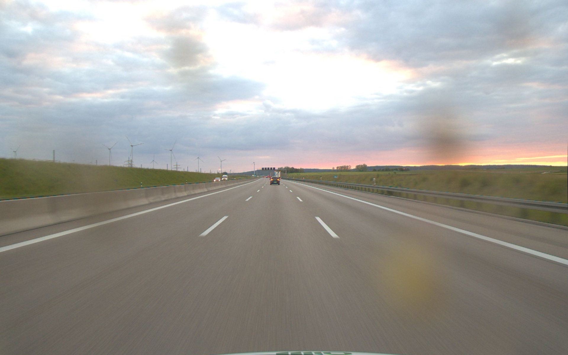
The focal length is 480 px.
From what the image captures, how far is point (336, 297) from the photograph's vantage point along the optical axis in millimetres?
6017

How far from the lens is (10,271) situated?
757 cm

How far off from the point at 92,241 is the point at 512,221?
1342 cm

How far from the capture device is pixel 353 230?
44.7 feet

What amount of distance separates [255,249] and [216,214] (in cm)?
894

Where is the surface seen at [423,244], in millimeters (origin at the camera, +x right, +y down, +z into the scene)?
(3083, 1521, 10926)

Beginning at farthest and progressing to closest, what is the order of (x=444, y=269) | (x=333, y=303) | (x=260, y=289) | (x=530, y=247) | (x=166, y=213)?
(x=166, y=213) → (x=530, y=247) → (x=444, y=269) → (x=260, y=289) → (x=333, y=303)

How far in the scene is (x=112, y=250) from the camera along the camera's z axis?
9.78 metres

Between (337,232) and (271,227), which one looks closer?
(337,232)

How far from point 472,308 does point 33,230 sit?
1151cm

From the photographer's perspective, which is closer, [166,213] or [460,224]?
[460,224]

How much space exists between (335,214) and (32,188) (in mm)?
48275

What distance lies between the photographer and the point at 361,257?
902 cm

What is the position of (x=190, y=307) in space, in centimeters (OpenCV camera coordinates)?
(-115, 148, 559)

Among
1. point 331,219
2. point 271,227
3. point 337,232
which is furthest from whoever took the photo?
point 331,219

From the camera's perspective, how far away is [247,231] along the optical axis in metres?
13.3

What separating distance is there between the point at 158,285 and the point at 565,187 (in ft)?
62.6

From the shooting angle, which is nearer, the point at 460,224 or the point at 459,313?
the point at 459,313

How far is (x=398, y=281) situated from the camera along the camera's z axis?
7005 mm

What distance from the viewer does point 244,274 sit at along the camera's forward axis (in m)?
7.45

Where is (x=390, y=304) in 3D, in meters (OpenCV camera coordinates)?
(1.23, 1.49, 5.76)

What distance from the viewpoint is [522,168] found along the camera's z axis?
24.8 meters

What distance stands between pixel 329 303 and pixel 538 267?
4.51 m
